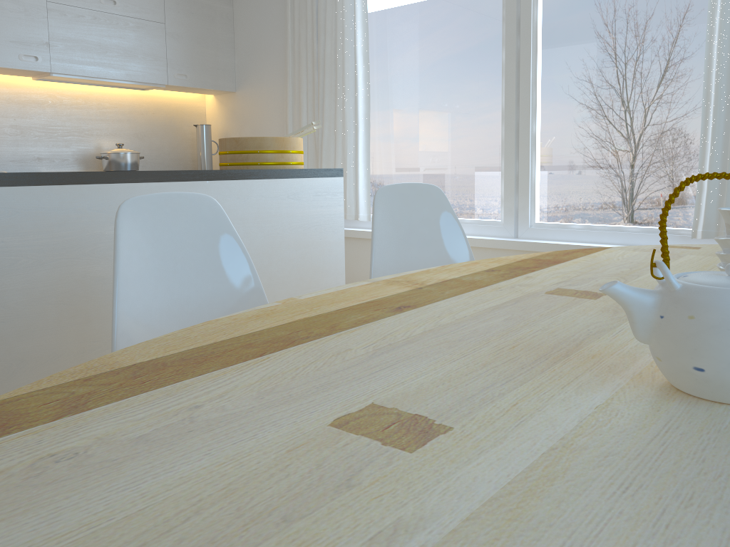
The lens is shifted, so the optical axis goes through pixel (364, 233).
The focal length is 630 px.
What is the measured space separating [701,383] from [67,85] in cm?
450

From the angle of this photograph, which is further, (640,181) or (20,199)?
(640,181)

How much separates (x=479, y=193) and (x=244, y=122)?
6.72 feet

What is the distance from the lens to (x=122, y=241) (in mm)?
1280

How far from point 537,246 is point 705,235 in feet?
2.69

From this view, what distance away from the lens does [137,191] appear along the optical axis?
2093 millimetres

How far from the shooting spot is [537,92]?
3415 millimetres

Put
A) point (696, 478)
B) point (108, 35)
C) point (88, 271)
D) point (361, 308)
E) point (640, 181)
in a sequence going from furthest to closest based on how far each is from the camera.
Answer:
point (108, 35) > point (640, 181) > point (88, 271) > point (361, 308) > point (696, 478)

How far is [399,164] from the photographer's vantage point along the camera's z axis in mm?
4051

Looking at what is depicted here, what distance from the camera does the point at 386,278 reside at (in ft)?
4.13

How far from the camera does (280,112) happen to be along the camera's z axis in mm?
4576

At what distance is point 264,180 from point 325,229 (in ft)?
1.36

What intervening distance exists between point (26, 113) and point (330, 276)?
2.56m

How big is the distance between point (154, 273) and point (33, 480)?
0.92 meters

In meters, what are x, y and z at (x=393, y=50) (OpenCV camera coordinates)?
(0.18, -1.17, 4.01)

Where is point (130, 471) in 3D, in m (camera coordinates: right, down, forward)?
(-0.17, 0.17, 0.46)

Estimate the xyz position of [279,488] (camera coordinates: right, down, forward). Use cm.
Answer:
(-6, 18, 43)

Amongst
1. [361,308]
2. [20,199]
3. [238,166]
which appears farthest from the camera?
[238,166]

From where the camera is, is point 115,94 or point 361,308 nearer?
point 361,308

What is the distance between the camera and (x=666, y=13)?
2.98 meters

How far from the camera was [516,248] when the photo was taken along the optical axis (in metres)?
3.42

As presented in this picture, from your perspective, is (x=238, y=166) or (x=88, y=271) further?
(x=238, y=166)

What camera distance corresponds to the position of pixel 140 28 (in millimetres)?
4226
